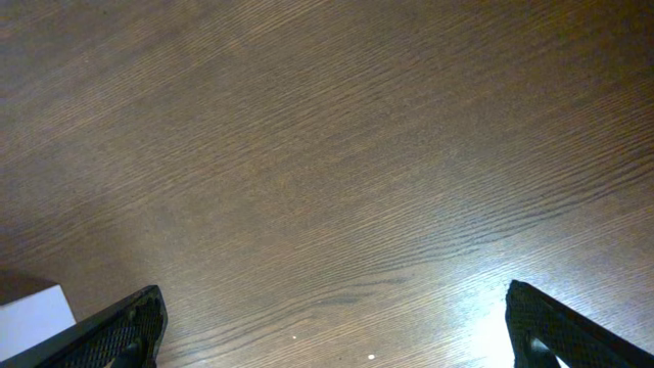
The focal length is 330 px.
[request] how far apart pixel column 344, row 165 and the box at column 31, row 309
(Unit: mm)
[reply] 328
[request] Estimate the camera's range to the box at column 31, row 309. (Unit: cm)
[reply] 31
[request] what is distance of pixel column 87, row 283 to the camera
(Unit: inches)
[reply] 14
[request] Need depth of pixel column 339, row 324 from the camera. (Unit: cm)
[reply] 33
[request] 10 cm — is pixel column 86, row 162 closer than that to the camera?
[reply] No
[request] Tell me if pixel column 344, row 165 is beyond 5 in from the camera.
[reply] Yes
